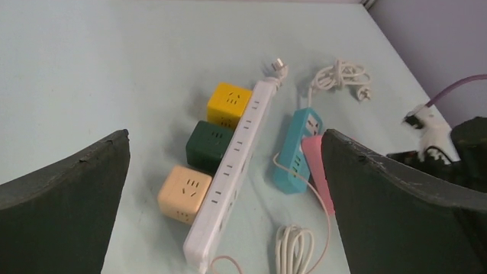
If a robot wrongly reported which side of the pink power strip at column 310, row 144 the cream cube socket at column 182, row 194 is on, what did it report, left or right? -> right
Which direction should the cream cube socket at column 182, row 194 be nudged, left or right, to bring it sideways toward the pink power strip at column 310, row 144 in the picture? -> right
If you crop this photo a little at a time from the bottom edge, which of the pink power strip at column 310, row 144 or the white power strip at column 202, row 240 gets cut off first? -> the white power strip
